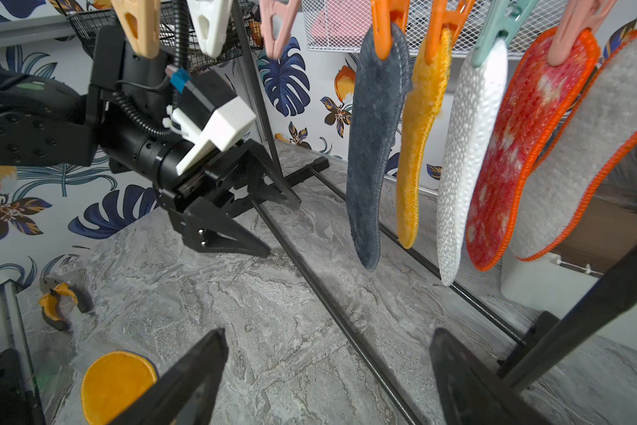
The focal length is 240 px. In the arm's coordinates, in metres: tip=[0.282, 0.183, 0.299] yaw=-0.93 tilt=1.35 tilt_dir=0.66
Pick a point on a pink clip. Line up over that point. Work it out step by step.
Pink clip: pixel (586, 13)
Spot straight below the gripper: below the image
Gap right in the image ≈ 0.153 m
Gap up in the image ≈ 0.130 m
Image right, in the arm's axes = (cos(yaw), sin(yaw)) = (cos(-0.93), sin(-0.93)) = (0.598, -0.802)
Image up, in the arm's axes = (-sin(yaw), cos(yaw)) = (0.802, 0.598)
Move = gap right × image right + gap up × image up = 0.153 × (0.598, -0.802) + 0.130 × (0.802, 0.598) = (0.196, -0.045) m
Target = tip + move = (0.282, 0.183) + (0.196, -0.045) = (0.478, 0.138) m
Distance to move = √(0.196² + (-0.045)²) = 0.201 m
Lined up to begin with (within 0.02 m)? 0.201 ≥ 0.02, so no
